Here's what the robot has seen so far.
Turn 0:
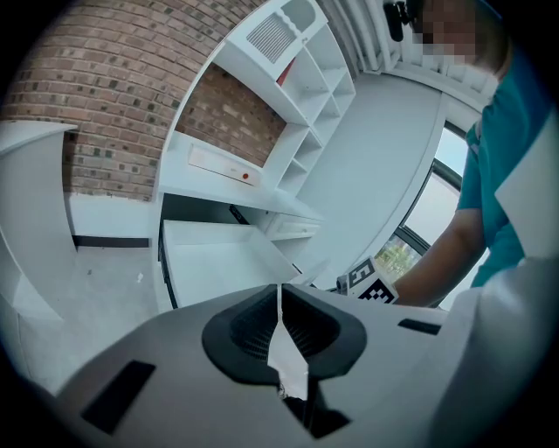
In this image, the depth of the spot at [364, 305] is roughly 6 centimetres.
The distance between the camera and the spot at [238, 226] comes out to 48 centimetres.
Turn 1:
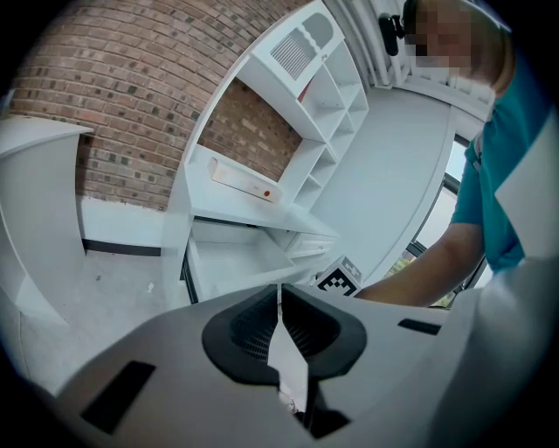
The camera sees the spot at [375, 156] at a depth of 107 centimetres.
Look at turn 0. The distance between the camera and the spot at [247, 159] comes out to 97 centimetres.
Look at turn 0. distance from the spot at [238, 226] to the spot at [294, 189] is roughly 78 centimetres
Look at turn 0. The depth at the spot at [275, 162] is 94 centimetres.
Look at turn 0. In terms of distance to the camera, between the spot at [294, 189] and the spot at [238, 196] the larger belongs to the spot at [294, 189].
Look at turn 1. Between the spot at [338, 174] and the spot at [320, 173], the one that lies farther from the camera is the spot at [338, 174].
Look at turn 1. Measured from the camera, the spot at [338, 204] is 125 centimetres away.
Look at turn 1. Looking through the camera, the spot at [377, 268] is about 98 centimetres away.
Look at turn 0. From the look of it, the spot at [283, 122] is 94 centimetres from the camera.
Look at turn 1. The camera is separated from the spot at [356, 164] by 117 centimetres.
